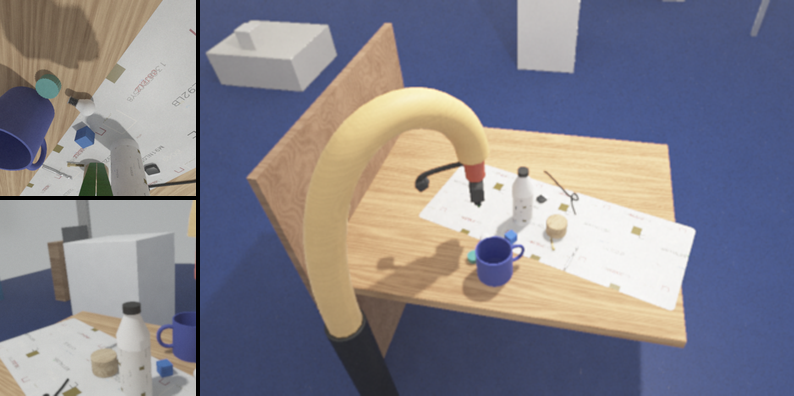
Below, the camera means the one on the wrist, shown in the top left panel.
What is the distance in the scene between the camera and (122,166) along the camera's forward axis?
21.8cm

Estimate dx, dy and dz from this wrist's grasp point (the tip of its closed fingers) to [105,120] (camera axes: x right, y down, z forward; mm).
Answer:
(13, -21, 114)

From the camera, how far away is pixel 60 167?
0.329 metres

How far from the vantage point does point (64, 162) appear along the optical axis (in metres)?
0.318

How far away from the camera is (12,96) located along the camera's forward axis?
18.8 centimetres

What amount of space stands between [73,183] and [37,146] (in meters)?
0.249

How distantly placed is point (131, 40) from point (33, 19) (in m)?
0.118

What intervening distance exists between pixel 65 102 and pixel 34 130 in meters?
0.067

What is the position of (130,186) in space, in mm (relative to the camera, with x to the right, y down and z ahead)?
(44, 121, 192)

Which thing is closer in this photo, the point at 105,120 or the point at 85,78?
the point at 85,78

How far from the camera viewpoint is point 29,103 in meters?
0.188

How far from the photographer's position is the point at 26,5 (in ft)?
0.503

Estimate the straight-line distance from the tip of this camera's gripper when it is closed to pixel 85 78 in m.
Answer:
0.114

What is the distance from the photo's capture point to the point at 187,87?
19.7cm

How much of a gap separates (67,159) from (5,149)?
13.9cm

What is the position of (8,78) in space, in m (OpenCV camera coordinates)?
(-0.134, -0.029, 0.205)

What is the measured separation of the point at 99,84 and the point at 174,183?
31.0cm

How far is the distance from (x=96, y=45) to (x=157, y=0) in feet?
0.255

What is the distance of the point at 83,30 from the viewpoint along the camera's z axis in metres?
0.164

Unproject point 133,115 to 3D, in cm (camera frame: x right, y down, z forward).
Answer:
(5.8, 2.8, 23.0)

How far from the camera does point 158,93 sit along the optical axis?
20.6 cm
